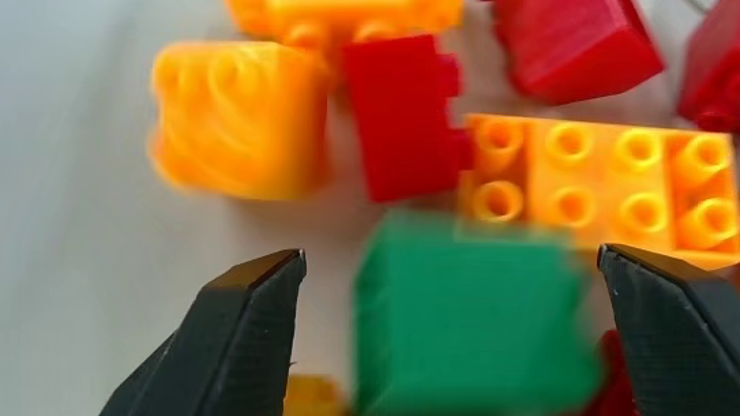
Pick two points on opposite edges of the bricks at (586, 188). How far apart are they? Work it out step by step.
Physical span ≈ 5.8 cm
Edges: (462, 177), (739, 202)
Span in pixels = √((739 - 462)² + (202 - 177)²) = 278 px
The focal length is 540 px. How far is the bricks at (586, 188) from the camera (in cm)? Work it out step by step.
Depth = focal length × physical span / span in pixels = 540 × 5.8 / 278 = 11.3 cm
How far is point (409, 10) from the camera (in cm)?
11.3
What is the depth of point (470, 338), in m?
0.088
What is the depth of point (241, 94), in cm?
9.9
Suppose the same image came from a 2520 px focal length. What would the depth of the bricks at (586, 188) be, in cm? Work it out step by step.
Depth = focal length × physical span / span in pixels = 2520 × 5.8 / 278 = 52.6 cm
